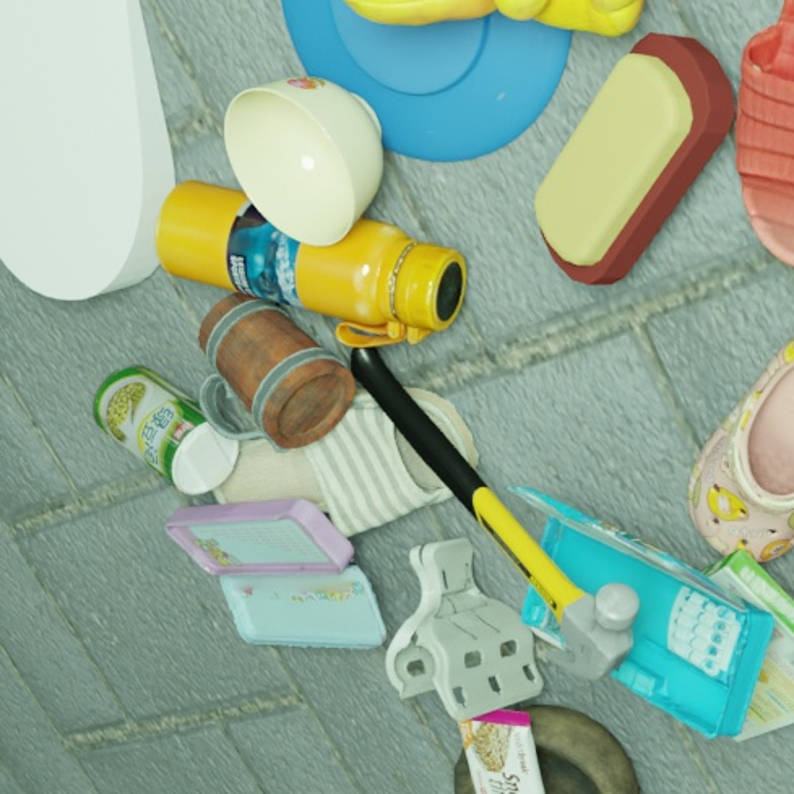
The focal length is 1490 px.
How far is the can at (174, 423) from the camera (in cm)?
125.0
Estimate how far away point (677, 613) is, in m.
1.01
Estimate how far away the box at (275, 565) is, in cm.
129.0
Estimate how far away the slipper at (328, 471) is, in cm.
122.4
